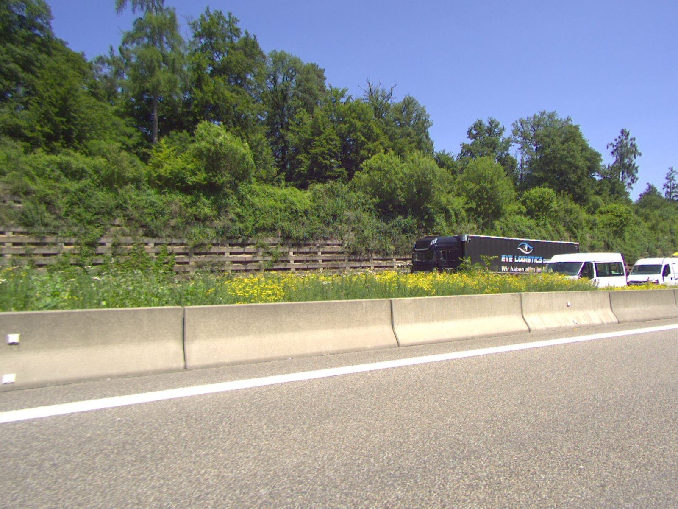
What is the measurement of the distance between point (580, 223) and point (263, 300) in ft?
182

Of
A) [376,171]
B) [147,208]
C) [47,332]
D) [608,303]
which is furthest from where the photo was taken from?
[376,171]

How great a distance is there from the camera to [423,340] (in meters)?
7.51

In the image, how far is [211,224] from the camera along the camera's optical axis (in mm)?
29017

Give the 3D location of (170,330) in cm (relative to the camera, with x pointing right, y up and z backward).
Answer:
(-223, -97, -556)

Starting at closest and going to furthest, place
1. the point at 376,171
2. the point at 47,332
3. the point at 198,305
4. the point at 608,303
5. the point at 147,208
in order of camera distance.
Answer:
1. the point at 47,332
2. the point at 198,305
3. the point at 608,303
4. the point at 147,208
5. the point at 376,171

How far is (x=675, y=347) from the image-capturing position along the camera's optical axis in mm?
7527

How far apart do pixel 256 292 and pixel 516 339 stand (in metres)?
4.94

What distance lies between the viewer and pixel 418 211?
38.9 meters

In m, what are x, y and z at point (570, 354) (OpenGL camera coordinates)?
(3.72, -1.54, -6.66)

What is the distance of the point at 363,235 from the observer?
114 ft

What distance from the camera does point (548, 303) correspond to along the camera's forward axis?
9.64 m

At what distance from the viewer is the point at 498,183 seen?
43083mm

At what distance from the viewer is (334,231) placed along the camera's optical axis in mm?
33876

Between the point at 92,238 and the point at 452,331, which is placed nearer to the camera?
the point at 452,331

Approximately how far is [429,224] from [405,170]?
5685 mm

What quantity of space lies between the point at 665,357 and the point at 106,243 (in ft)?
88.5

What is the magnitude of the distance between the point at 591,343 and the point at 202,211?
2553 centimetres

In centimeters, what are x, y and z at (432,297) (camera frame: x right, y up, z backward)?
(177, -79, -793)

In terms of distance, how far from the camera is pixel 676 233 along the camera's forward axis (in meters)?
65.0

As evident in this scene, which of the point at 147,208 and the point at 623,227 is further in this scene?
the point at 623,227

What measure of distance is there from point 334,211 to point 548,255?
17601 millimetres

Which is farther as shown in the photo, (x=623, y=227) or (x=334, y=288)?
(x=623, y=227)
